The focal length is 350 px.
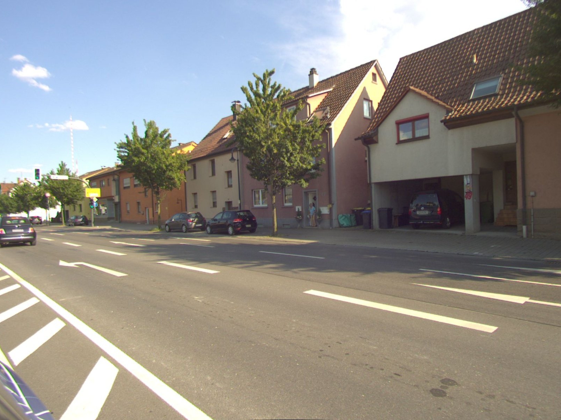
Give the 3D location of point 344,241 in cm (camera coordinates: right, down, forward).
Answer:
(282, 134, 1526)

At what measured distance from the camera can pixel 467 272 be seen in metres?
7.64

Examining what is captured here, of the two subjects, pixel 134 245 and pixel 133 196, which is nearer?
pixel 134 245

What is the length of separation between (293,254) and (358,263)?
291 cm

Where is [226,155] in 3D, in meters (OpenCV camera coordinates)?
(-4.29, -4.25, 28.20)

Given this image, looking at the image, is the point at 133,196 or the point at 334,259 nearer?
the point at 334,259

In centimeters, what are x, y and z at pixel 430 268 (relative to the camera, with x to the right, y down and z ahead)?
(360, 137, 828)

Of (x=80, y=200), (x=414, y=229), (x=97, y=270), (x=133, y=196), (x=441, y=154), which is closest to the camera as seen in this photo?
(x=97, y=270)

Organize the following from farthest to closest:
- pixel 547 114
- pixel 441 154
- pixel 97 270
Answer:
pixel 441 154 → pixel 547 114 → pixel 97 270

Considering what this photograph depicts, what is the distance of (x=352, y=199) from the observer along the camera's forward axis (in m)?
21.3

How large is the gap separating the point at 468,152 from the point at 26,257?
17849mm

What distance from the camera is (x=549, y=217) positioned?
1225 cm

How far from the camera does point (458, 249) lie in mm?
11468

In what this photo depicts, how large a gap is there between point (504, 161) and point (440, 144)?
4030 millimetres

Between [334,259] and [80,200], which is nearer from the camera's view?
[334,259]

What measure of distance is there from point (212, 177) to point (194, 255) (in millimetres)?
18314

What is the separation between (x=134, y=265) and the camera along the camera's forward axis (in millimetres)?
10156

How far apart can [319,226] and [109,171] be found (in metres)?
42.9

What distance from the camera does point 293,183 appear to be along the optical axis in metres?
18.5

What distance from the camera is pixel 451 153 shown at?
48.7 ft

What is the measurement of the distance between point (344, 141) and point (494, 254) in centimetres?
1222

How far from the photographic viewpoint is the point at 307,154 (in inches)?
716

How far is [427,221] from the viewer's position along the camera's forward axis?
15.9 meters
